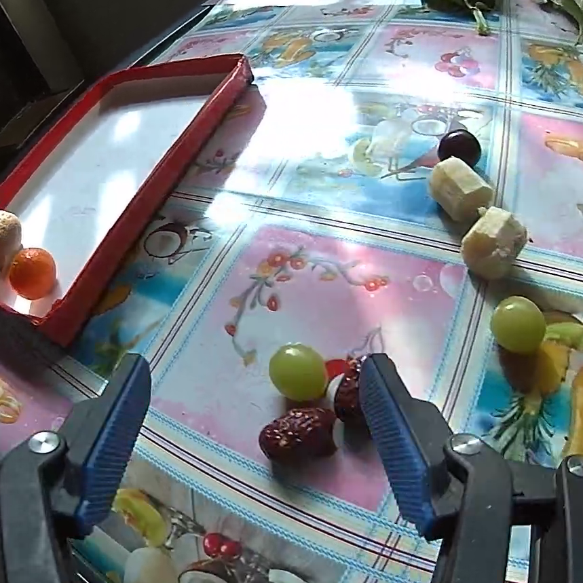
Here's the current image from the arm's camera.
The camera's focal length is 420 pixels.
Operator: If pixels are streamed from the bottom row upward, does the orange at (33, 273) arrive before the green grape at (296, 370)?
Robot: no
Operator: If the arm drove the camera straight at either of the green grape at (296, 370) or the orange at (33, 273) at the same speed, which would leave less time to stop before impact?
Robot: the green grape
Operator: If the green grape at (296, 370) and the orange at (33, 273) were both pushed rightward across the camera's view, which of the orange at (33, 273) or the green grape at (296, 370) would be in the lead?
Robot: the green grape
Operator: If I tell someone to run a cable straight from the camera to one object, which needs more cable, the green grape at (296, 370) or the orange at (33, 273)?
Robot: the orange
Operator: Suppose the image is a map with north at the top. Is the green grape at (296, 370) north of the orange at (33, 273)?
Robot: no
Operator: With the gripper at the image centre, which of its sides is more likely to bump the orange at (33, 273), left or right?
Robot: left
